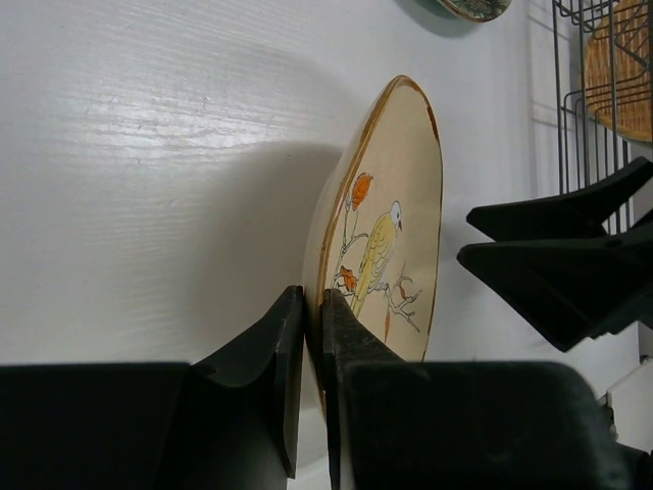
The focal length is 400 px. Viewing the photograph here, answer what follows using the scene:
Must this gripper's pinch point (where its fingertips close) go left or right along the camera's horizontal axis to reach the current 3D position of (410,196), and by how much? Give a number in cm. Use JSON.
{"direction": "right", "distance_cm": 5.4}

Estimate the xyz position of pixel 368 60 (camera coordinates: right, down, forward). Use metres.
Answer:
(0.028, -0.133, 0.278)

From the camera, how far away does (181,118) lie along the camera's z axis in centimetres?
19.8

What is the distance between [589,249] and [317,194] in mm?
155

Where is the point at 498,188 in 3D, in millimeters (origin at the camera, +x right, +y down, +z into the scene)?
(160, -59, 376)

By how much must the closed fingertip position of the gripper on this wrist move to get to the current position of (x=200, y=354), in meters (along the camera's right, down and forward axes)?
(-0.059, 0.036, 0.052)

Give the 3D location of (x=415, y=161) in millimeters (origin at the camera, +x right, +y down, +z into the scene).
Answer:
(50, -52, 232)

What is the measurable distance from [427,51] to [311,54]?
0.118 m

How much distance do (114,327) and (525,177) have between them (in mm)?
394

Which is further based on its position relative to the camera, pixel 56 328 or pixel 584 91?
pixel 584 91

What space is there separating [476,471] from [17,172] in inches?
7.62

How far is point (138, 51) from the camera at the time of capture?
0.186 m

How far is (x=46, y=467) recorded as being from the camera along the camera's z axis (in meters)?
0.029

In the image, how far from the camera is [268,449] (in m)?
0.065

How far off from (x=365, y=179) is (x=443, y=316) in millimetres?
179

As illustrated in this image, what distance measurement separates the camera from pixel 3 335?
6.09 inches

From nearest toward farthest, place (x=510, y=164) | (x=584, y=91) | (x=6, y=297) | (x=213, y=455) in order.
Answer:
1. (x=213, y=455)
2. (x=6, y=297)
3. (x=510, y=164)
4. (x=584, y=91)

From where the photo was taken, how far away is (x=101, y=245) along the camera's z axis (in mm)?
176

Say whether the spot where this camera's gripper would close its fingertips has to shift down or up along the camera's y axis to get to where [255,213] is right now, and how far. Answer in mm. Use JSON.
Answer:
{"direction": "up", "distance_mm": 37}

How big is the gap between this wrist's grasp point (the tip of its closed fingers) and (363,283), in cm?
5.1

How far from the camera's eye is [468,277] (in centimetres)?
34.5

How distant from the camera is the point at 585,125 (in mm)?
492

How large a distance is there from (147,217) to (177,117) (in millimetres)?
52

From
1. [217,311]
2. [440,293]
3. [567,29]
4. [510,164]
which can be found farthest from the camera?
[567,29]

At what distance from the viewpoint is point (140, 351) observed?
184mm

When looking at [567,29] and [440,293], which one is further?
[567,29]

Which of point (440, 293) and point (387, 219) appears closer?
point (387, 219)
